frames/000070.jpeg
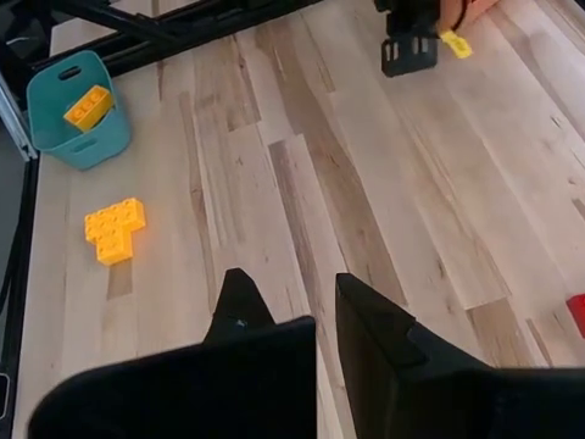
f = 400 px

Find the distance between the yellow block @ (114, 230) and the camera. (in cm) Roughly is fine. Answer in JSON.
{"value_cm": 45}

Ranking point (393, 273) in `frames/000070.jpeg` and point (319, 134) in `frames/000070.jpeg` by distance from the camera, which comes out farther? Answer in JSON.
{"value": "point (319, 134) in `frames/000070.jpeg`"}

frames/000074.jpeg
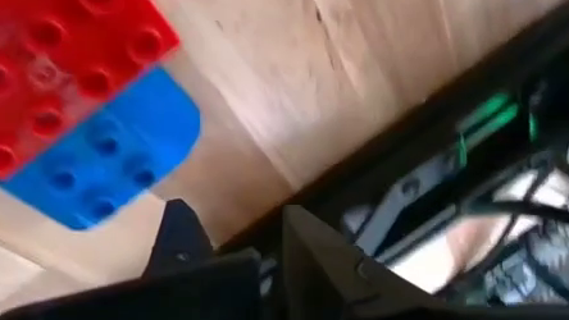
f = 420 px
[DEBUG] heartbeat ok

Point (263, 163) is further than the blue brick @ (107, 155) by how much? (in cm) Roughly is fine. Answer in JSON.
{"value_cm": 5}

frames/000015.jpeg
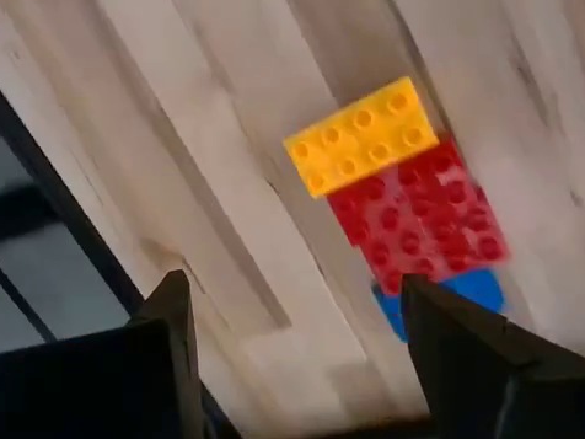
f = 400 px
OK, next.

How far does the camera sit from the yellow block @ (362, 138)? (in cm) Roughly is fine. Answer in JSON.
{"value_cm": 18}

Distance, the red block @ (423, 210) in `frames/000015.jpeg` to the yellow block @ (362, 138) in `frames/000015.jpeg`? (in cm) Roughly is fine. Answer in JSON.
{"value_cm": 4}

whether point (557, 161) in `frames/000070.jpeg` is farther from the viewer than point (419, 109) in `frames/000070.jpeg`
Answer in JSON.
{"value": false}

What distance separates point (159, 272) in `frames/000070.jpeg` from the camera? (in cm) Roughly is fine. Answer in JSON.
{"value_cm": 43}

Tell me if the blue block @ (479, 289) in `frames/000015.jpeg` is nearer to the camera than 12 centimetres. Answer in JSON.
{"value": false}

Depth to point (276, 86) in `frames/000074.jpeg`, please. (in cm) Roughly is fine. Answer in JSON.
{"value_cm": 15}

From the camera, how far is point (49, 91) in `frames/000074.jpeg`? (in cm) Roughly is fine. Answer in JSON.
{"value_cm": 10}

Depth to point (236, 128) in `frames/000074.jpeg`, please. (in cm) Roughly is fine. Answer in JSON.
{"value_cm": 16}

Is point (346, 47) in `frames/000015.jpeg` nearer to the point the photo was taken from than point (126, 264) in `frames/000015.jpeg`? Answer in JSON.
{"value": true}

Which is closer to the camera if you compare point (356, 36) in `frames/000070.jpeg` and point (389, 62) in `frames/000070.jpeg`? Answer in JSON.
{"value": "point (389, 62) in `frames/000070.jpeg`"}

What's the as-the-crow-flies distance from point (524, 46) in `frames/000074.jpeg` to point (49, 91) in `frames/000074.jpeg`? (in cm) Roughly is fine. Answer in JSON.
{"value_cm": 19}

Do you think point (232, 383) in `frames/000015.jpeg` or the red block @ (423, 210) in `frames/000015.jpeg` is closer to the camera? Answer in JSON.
{"value": "red block @ (423, 210) in `frames/000015.jpeg`"}

